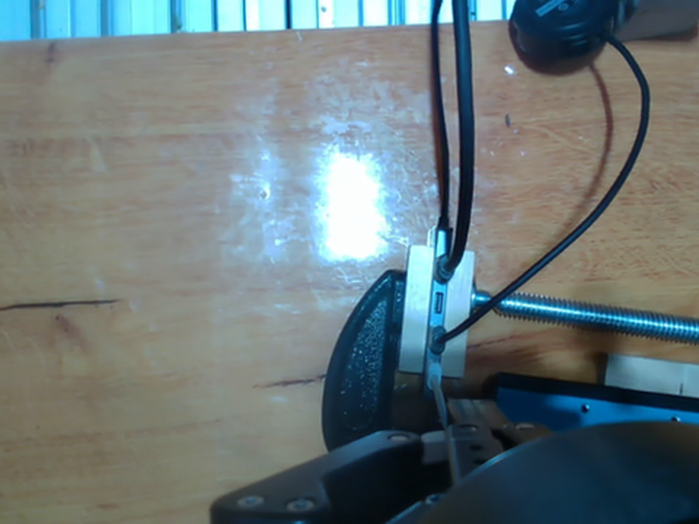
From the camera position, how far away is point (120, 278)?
416 mm

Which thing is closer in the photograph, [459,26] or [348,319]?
[459,26]

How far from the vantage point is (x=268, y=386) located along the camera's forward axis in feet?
1.35

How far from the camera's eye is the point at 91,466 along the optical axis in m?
0.41

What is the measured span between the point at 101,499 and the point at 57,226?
0.17 m

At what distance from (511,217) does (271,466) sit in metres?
0.22

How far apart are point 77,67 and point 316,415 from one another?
265 mm

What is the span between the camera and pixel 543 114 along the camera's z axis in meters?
0.41

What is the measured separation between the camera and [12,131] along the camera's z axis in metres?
0.42

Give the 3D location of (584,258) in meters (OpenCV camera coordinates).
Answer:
(0.147, -0.002, 0.409)

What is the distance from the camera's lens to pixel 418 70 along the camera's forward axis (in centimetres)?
41.3

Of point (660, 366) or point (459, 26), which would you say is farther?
point (660, 366)

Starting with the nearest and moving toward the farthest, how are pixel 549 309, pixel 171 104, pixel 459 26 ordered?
pixel 459 26, pixel 549 309, pixel 171 104

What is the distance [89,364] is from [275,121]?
0.628 feet

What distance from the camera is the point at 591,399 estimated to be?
0.36 meters

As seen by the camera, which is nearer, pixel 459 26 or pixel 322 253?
pixel 459 26

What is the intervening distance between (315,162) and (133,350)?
0.16 metres

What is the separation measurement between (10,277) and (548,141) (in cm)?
34.6

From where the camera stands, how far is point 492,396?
374 mm

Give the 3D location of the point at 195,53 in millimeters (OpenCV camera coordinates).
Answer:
(-96, -131, 417)

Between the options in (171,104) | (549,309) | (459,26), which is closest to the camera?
(459,26)

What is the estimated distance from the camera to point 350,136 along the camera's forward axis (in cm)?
41.4

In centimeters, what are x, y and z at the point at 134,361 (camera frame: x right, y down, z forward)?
(-13.4, 6.2, 41.4)
